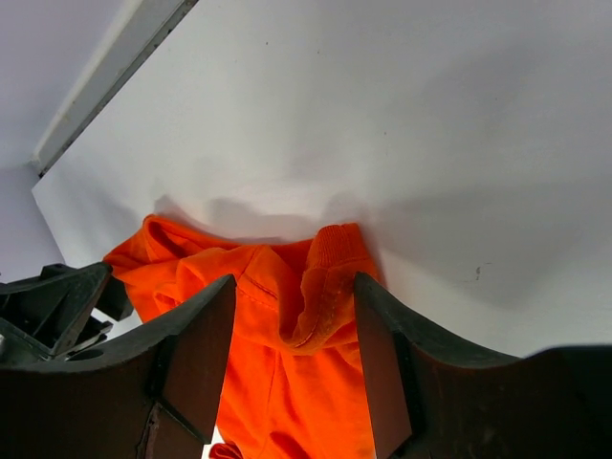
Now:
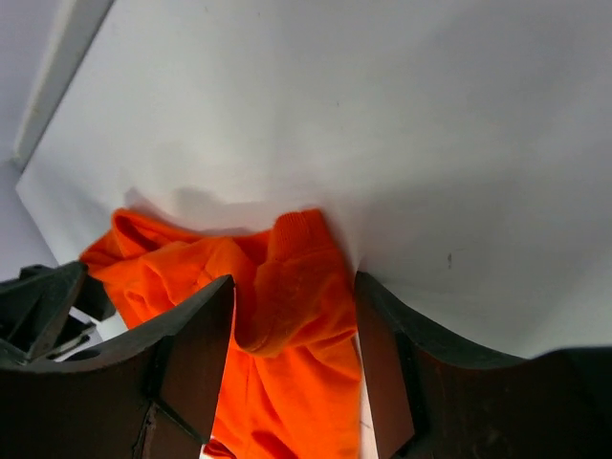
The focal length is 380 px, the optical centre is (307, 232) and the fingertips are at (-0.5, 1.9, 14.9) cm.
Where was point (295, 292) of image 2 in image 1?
[337, 295]
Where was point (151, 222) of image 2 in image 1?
[182, 228]
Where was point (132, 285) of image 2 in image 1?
[163, 287]
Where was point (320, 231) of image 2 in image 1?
[358, 243]
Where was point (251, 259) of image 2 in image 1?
[290, 266]
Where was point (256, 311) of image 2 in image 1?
[303, 311]
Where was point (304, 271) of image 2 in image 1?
[345, 277]
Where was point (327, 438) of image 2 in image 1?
[347, 438]
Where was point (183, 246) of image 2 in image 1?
[222, 251]
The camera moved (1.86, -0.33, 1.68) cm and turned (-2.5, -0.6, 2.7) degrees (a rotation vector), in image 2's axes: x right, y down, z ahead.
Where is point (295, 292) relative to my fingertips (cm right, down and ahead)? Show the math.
Same point in image 1: (337, 295)
Lens distortion: small
Without the rotation = (337, 295) rotated by (2.5, 0.6, -2.7) degrees = (343, 277)
Parallax in x = 343 - 295 = 48 px
Pixels from centre = 343 - 307 = 36 px
Depth = (focal length × move right - pixels from centre × move ahead) / parallax = (380 × 1.86 - 36 × 1.68) / 48 = (706.8 - 60.48) / 48 = 646.32 / 48 = 13.5 cm
Right of the camera = (x - centre x) × depth / focal length = (295 - 307) × 13.5 / 380 = -0.4 cm
Down from the camera = (y - centre y) × depth / focal length = (292 - 232) × 13.5 / 380 = 2.1 cm
From the fingertips = (right, down, depth) - fingertips = (-0.4, 2.1, 13.5) - (-0.5, 1.9, 14.9) = (0.1, 0.2, -1.4) cm
Would closing now pinch that exact spot? yes
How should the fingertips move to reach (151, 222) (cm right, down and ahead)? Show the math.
Same point in image 1: (182, 228)
Lens distortion: small
Without the rotation = (182, 228) rotated by (2.5, 0.6, -2.7) degrees = (186, 217)
Parallax in x = 186 - 151 = 35 px
Pixels from centre = 186 - 307 = -121 px
Depth = (focal length × move right - pixels from centre × move ahead) / parallax = (380 × 1.86 - (-121) × 1.68) / 35 = (706.8 - (-203.28)) / 35 = 910.08 / 35 = 26.0 cm
Right of the camera = (x - centre x) × depth / focal length = (151 - 307) × 26.0 / 380 = -10.7 cm
Down from the camera = (y - centre y) × depth / focal length = (222 - 232) × 26.0 / 380 = -0.7 cm
From the fingertips = (right, down, depth) - fingertips = (-10.7, -0.7, 26.0) - (-0.5, 1.9, 14.9) = (-10.2, -2.6, 11.1) cm
Would closing now pinch that exact spot? no
